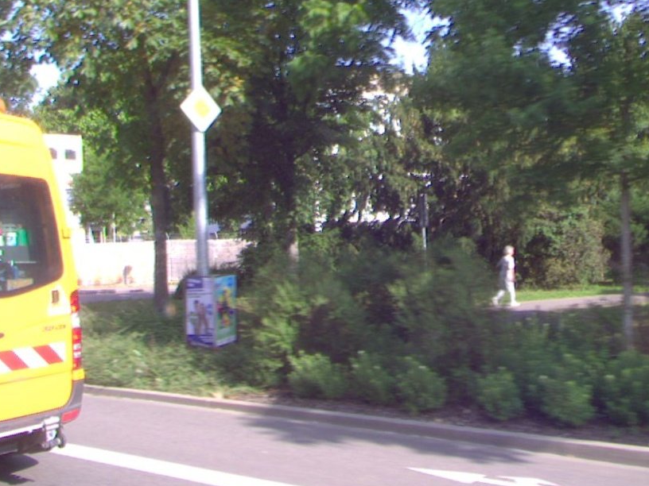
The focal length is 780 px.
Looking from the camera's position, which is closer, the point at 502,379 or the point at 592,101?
the point at 502,379

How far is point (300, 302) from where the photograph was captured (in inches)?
342

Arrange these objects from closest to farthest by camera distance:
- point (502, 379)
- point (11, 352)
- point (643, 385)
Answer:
point (11, 352) < point (643, 385) < point (502, 379)

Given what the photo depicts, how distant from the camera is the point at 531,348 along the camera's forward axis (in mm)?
8160

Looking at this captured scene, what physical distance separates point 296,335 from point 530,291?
18.6 metres

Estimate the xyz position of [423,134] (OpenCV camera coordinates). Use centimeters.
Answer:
(357, -371, 2768)

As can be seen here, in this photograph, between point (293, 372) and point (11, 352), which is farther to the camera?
point (293, 372)

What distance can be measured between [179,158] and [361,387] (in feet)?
22.3

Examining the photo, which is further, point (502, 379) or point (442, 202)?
point (442, 202)

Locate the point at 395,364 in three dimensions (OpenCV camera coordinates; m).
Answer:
(0.78, 1.25, 8.33)

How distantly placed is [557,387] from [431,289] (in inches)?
61.6

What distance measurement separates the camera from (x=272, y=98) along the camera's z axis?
2352 centimetres

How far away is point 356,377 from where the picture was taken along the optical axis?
8.12 m

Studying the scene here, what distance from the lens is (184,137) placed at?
43.6 ft

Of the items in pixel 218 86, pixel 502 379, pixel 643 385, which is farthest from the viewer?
pixel 218 86

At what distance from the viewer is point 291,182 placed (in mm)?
23293

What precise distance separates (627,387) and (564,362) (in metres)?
1.08

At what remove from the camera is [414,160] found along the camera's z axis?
31498 mm

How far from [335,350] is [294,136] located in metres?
12.5

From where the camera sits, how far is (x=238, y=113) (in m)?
12.2

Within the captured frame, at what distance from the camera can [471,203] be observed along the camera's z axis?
85.1 feet

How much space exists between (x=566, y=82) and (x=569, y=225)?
18.3 m

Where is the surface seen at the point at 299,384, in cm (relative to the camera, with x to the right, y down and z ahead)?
(-25, 147, 849)
